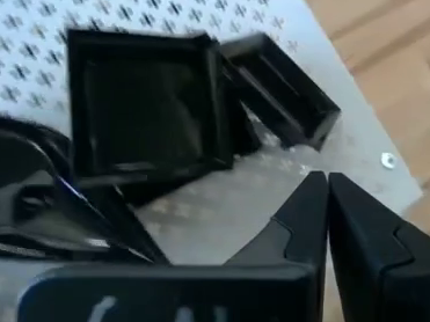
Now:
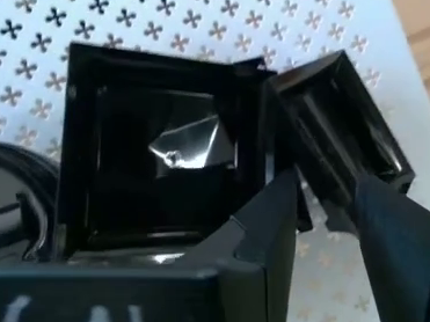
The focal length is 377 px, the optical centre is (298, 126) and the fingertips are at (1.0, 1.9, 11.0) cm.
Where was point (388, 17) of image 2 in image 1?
[299, 3]
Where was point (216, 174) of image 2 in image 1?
[194, 117]
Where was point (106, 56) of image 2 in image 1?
[95, 39]
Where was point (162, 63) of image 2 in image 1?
[137, 41]
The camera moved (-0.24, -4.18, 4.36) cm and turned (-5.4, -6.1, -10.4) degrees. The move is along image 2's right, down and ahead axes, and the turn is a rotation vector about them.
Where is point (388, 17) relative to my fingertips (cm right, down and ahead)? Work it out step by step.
In image 1: (299, 3)
Lens distortion: small
Without the rotation = (299, 3) rotated by (5.4, 6.1, 10.4) degrees = (366, -33)
Parallax in y = -33 - 17 = -50 px
Pixels from centre = -33 - 126 = -159 px
Depth = (focal length * move down - pixels from centre * move ahead) / parallax = (377 * (-4.18) - (-159) * 4.36) / (-50) = (-1575.86 - (-693.24)) / (-50) = -882.62 / (-50) = 17.7 cm
Right of the camera = (x - centre x) * depth / focal length = (388 - 298) * 17.7 / 377 = 4.2 cm
Down from the camera = (y - centre y) * depth / focal length = (17 - 126) * 17.7 / 377 = -5.1 cm
From the fingertips = (right, down, depth) - fingertips = (4.2, -5.1, 17.7) - (1.0, 1.9, 11.0) = (3.2, -7.0, 6.7) cm
Is that point where the fingertips would close? no
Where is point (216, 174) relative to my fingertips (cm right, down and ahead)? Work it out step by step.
In image 1: (194, 117)
Lens distortion: small
Without the rotation = (194, 117) rotated by (5.4, 6.1, 10.4) degrees = (242, 67)
Parallax in y = 67 - 174 = -107 px
Pixels from centre = 67 - 126 = -59 px
Depth = (focal length * move down - pixels from centre * move ahead) / parallax = (377 * (-4.18) - (-59) * 4.36) / (-107) = (-1575.86 - (-257.24)) / (-107) = -1318.62 / (-107) = 12.3 cm
Right of the camera = (x - centre x) * depth / focal length = (216 - 298) * 12.3 / 377 = -2.7 cm
Down from the camera = (y - centre y) * depth / focal length = (174 - 126) * 12.3 / 377 = 1.6 cm
From the fingertips = (right, down, depth) - fingertips = (-2.7, 1.6, 12.3) - (1.0, 1.9, 11.0) = (-3.7, -0.3, 1.3) cm
Is that point where the fingertips would close? maybe
